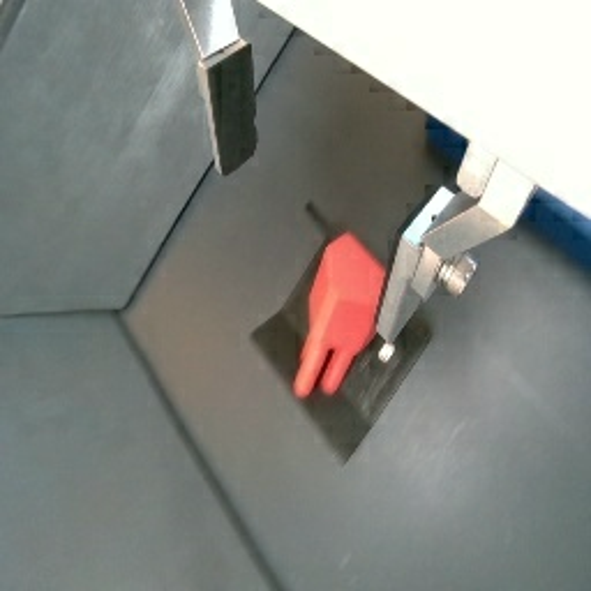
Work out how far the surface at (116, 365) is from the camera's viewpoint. About 41.2 cm from the camera.
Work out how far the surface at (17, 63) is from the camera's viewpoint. About 34.6 cm from the camera.
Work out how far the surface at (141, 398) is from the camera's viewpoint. About 39.8 cm from the camera.
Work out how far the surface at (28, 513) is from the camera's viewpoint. About 32.2 cm from the camera.
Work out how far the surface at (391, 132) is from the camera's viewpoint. About 34.6 cm from the camera.
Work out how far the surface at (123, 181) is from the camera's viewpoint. About 39.7 cm from the camera.
